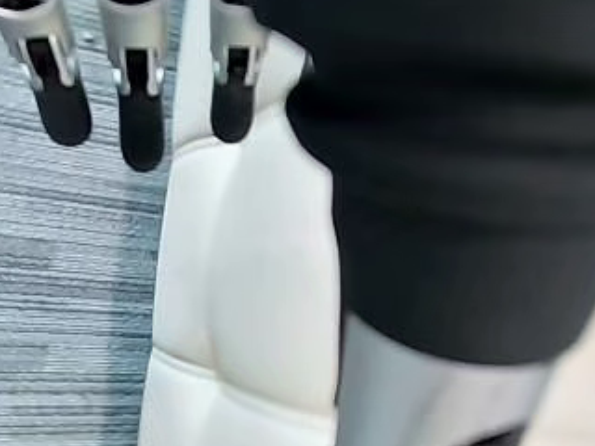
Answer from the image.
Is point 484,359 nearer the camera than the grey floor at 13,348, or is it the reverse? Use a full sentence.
Of the grey floor at 13,348 and point 484,359, the one nearer the lens is point 484,359.
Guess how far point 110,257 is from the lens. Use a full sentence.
The camera is separated from point 110,257 by 60.8cm.
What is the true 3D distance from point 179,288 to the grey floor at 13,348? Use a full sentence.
Measured point to point, point 179,288 and the grey floor at 13,348 are 22.5cm apart.
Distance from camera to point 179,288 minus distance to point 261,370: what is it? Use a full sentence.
From the camera, point 179,288 is more distant than point 261,370 by 12.4cm.
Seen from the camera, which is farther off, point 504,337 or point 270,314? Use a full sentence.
In this photo, of point 504,337 and point 270,314, the more distant one is point 270,314.
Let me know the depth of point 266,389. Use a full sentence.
The depth of point 266,389 is 33.6cm.
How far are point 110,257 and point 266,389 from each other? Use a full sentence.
Going straight from point 110,257 to point 266,389 covers 33.8cm.
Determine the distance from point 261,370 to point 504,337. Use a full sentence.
Going straight from point 261,370 to point 504,337 covers 29.4cm.
